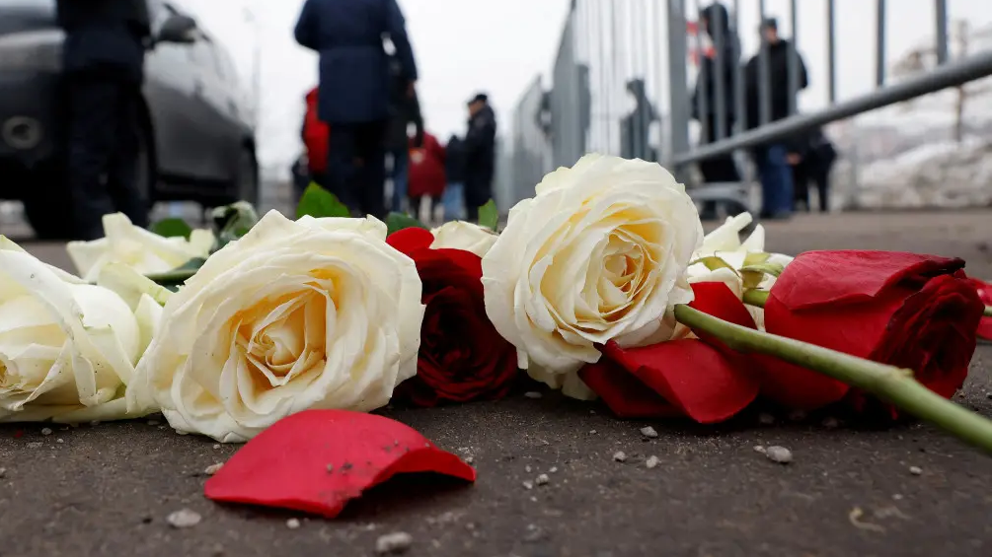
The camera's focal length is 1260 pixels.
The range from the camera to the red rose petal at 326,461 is 31 centimetres.
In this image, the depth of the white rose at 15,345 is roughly 34 centimetres.
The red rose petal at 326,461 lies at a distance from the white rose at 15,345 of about 10 centimetres.
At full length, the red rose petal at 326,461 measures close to 6 centimetres.
